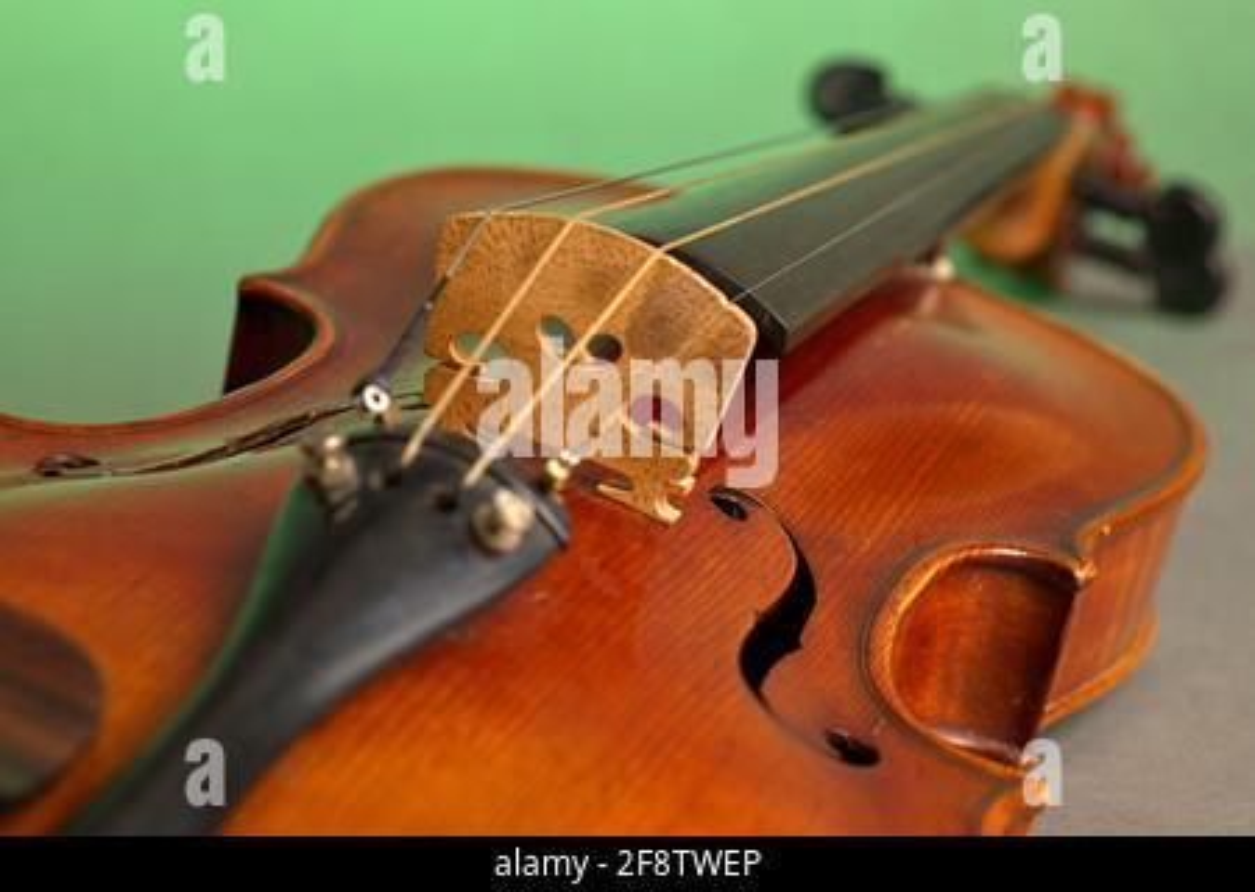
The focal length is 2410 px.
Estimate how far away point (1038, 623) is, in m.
0.359
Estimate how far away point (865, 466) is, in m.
0.365
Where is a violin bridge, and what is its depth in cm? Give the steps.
Location: (601, 383)
Edges: (439, 268), (718, 427)
Apparent size = √((718 - 439)² + (427 - 268)²) = 321 px
Real size ≈ 4.4 cm
Distance = focal length × real size / apparent size = 2410 × 4.4 / 321 = 33.0 cm
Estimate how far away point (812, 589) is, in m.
0.338
